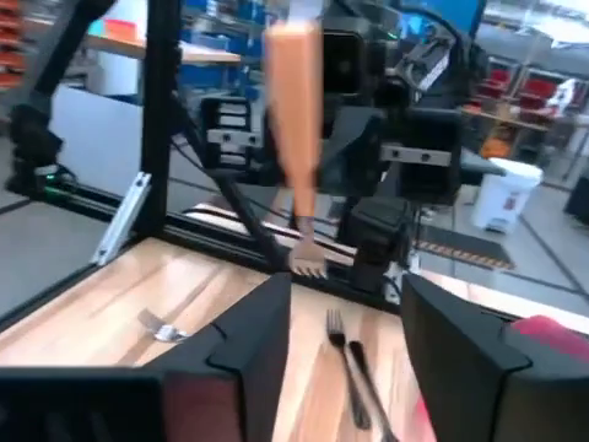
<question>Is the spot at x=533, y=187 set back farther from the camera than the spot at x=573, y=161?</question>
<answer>no</answer>
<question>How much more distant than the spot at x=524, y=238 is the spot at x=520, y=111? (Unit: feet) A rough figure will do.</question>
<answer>4</answer>
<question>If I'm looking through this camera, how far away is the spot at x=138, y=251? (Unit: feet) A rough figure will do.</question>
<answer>2</answer>
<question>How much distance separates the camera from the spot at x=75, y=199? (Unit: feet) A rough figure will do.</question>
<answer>2</answer>
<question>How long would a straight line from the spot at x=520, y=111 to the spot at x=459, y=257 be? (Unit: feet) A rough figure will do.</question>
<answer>9</answer>
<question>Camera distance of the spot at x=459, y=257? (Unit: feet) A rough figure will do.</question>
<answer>9</answer>
